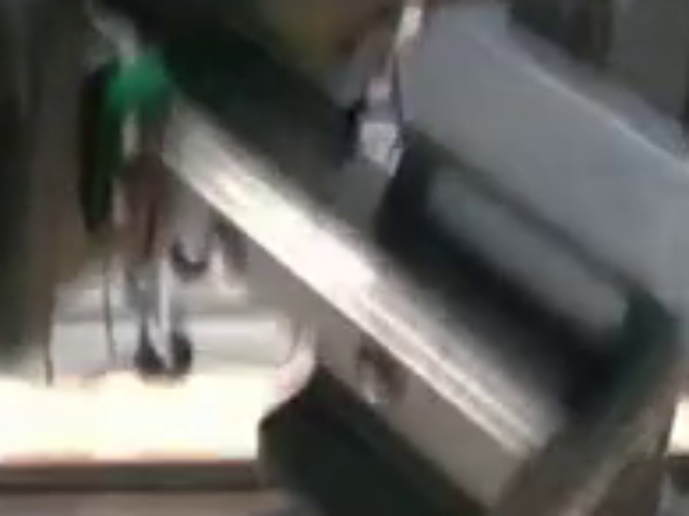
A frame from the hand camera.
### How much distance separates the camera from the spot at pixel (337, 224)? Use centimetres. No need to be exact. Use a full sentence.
The distance from the camera to the spot at pixel (337, 224) is 11 cm.

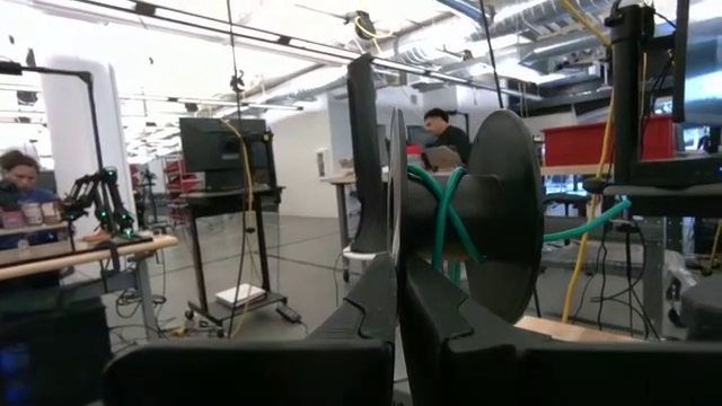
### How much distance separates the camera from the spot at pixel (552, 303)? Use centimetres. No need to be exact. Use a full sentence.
The distance from the camera to the spot at pixel (552, 303) is 255 cm.

